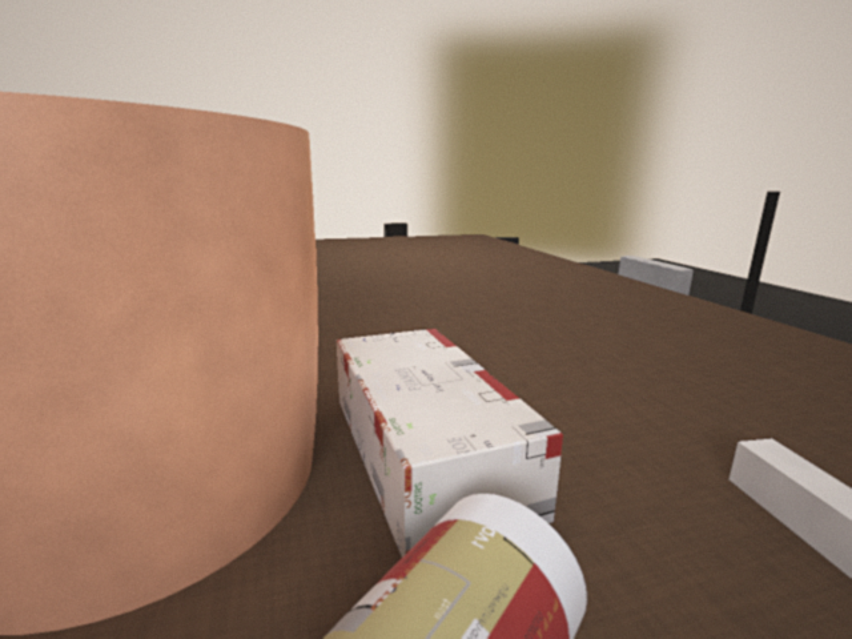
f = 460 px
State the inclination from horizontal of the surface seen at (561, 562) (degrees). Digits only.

47

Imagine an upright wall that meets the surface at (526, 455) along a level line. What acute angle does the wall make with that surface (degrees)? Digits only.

0

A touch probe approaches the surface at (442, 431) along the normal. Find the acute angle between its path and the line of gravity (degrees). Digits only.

0

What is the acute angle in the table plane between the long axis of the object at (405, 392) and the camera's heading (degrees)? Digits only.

21

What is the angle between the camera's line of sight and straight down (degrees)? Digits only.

72

